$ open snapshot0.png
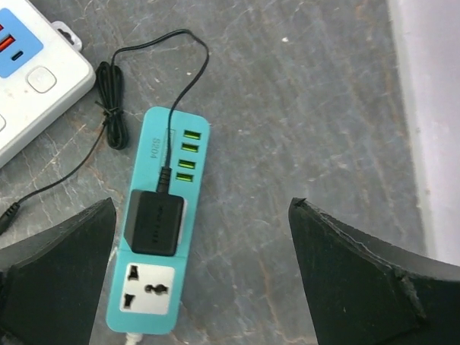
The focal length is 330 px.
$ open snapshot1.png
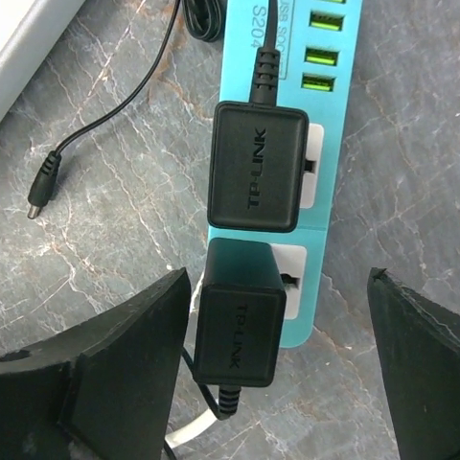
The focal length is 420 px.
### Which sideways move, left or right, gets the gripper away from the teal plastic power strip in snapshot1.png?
left

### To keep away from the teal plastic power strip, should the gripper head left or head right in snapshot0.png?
right

